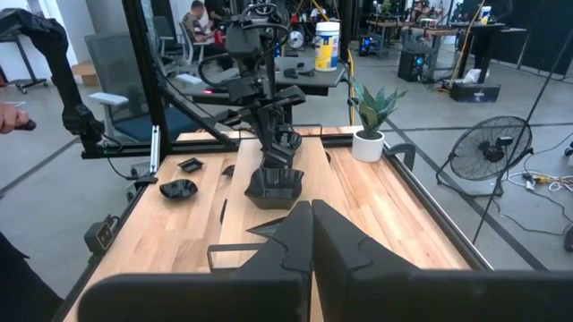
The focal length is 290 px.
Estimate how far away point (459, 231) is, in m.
0.61
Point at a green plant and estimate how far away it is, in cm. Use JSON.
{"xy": [374, 108], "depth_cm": 82.5}
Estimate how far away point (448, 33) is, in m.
4.29
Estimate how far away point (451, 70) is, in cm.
476.9
